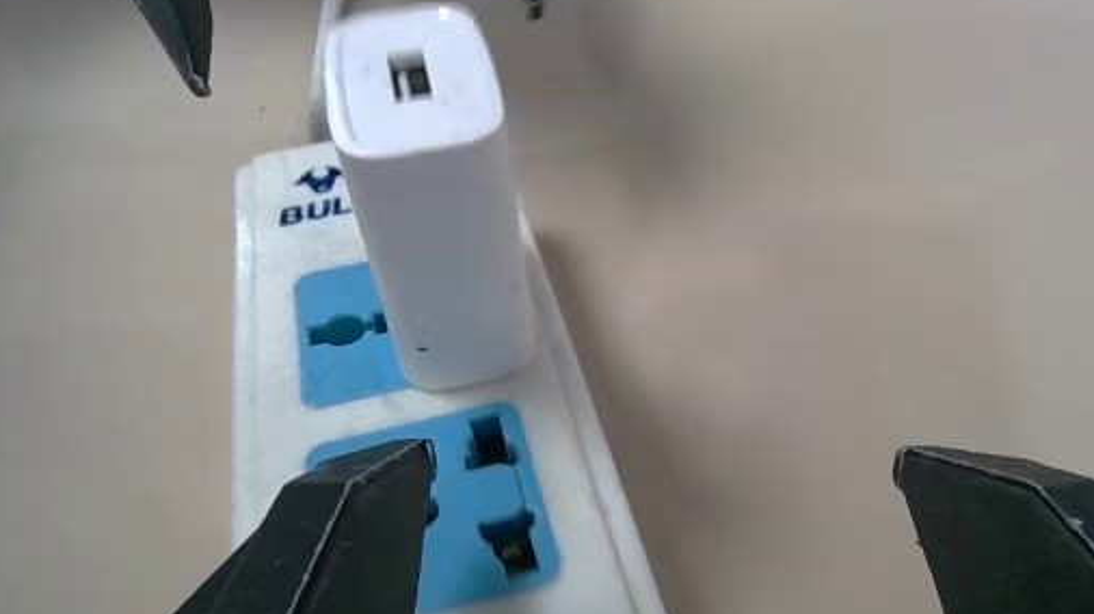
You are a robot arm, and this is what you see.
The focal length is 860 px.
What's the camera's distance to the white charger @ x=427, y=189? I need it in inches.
That's 4.7 in.

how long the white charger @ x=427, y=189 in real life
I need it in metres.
Estimated 0.061 m.

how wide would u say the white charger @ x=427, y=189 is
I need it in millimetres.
The white charger @ x=427, y=189: about 23 mm.

